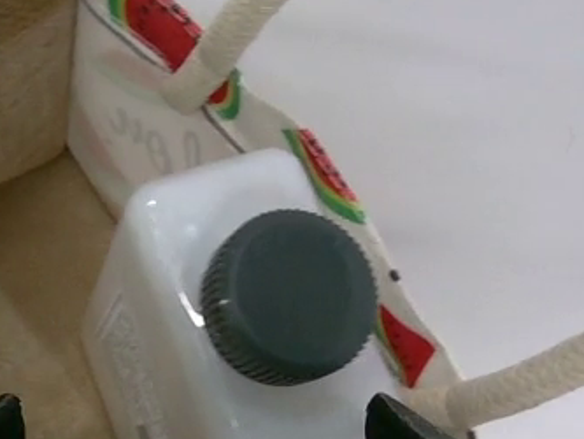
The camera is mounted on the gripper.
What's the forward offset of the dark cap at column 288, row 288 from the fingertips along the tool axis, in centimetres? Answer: 1.3 cm forward.
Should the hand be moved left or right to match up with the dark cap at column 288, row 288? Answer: From what I can see, right.
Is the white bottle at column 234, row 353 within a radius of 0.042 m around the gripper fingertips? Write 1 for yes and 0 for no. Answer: 1
